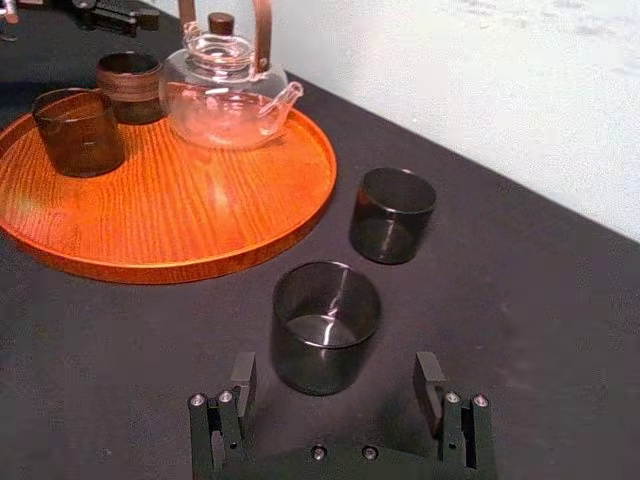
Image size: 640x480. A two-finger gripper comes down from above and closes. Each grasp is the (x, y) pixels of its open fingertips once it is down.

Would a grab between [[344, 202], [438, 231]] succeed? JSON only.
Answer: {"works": true}

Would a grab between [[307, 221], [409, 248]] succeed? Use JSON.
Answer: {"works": false, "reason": "finger_hits_object"}

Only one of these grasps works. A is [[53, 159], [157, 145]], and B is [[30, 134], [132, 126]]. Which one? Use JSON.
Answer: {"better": "B", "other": "slips"}

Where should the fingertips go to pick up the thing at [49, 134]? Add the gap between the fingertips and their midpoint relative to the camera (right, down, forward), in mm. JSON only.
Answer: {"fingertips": [[29, 142], [130, 128]], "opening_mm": 86, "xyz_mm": [-227, -105, 369]}

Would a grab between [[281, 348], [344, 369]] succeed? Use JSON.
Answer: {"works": false, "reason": "too_narrow"}

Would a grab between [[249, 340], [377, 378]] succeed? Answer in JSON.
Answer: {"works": true}

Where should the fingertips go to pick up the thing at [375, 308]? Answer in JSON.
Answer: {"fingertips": [[256, 311], [390, 342]]}

